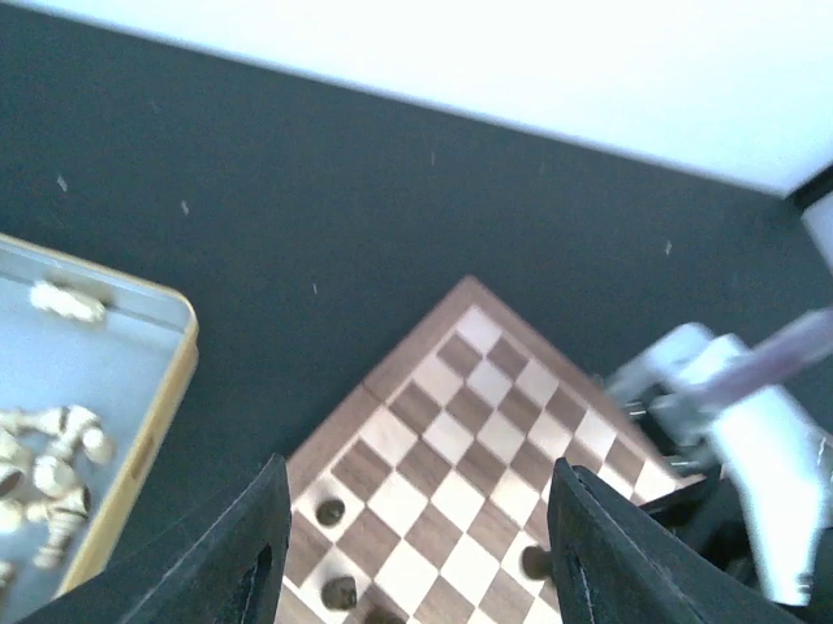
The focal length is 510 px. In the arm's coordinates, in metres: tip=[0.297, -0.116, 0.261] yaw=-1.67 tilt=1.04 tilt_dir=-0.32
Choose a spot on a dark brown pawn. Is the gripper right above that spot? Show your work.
Dark brown pawn: pixel (536, 564)
Going straight down, the gripper lands at: (270, 582)
Error right in the picture ≈ 0.166 m
Error up in the picture ≈ 0.015 m
Picture right, in the arm's axes = (cos(yaw), sin(yaw)) = (cos(-1.67), sin(-1.67)) = (-0.099, -0.995)
Picture up, in the arm's axes = (-sin(yaw), cos(yaw)) = (0.995, -0.099)
Move = error right * picture right + error up * picture up = 0.166 * (-0.099, -0.995) + 0.015 * (0.995, -0.099) = (-0.002, -0.167) m
Target = tip + move = (0.297, -0.116) + (-0.002, -0.167) = (0.295, -0.283) m
Length of the move = sqrt((-0.002)^2 + (-0.167)^2) = 0.167 m
Lined up (within 0.02 m)? 0.167 >= 0.02, so no
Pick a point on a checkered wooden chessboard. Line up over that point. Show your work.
Checkered wooden chessboard: pixel (440, 449)
Going straight down, the gripper lands at: (270, 582)
Error right in the picture ≈ 0.098 m
Error up in the picture ≈ 0.084 m
Picture right, in the arm's axes = (cos(yaw), sin(yaw)) = (cos(-1.67), sin(-1.67)) = (-0.099, -0.995)
Picture up, in the arm's axes = (-sin(yaw), cos(yaw)) = (0.995, -0.099)
Move = error right * picture right + error up * picture up = 0.098 * (-0.099, -0.995) + 0.084 * (0.995, -0.099) = (0.074, -0.106) m
Target = tip + move = (0.297, -0.116) + (0.074, -0.106) = (0.371, -0.222) m
Length of the move = sqrt(0.074^2 + (-0.106)^2) = 0.129 m
Lined up before the move (within 0.02 m)? 0.129 >= 0.02, so no
